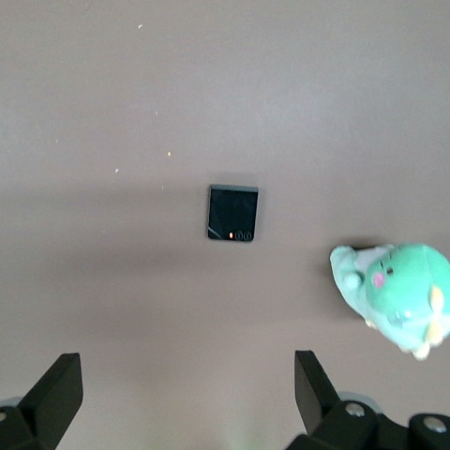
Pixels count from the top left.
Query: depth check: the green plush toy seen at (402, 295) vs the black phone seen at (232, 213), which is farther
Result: black phone
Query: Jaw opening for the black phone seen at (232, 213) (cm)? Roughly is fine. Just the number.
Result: 7
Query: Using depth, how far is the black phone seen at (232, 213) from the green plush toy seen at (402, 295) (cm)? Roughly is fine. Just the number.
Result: 25
